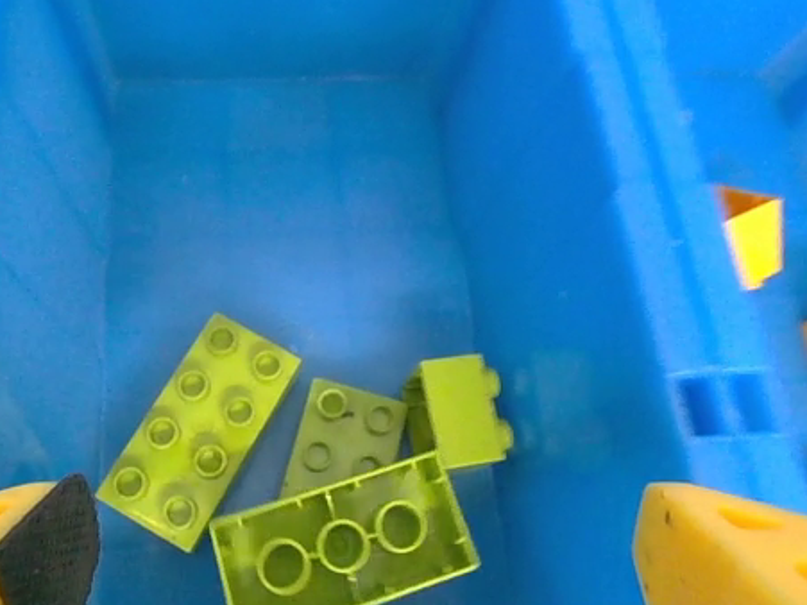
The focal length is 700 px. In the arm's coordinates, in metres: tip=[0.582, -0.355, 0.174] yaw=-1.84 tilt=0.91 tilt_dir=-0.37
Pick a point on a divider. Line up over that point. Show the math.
Divider: pixel (575, 187)
Spot straight below the gripper: (313, 562)
Error right in the image ~ 0.057 m
Error up in the image ~ 0.079 m
Image right, in the arm's axes = (cos(yaw), sin(yaw)) = (cos(-1.84), sin(-1.84)) = (-0.266, -0.964)
Image up, in the arm's axes = (-sin(yaw), cos(yaw)) = (0.964, -0.266)
Move = error right * image right + error up * image up = 0.057 * (-0.266, -0.964) + 0.079 * (0.964, -0.266) = (0.061, -0.076) m
Target = tip + move = (0.582, -0.355) + (0.061, -0.076) = (0.643, -0.431) m
Distance to move = sqrt(0.061**2 + (-0.076)**2) = 0.097 m
Lined up already (within 0.02 m)? 0.097 >= 0.02, so no
